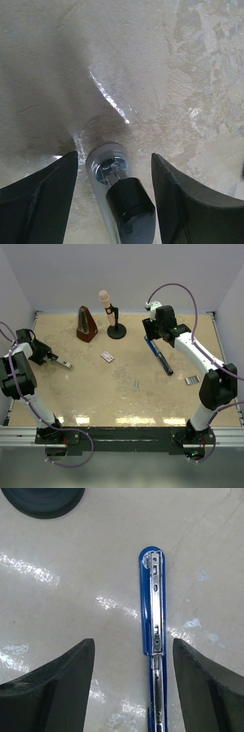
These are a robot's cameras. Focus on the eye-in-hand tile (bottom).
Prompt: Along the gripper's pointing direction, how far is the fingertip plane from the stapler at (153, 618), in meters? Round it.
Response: 0.11 metres.

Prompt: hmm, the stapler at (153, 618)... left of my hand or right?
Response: Right.

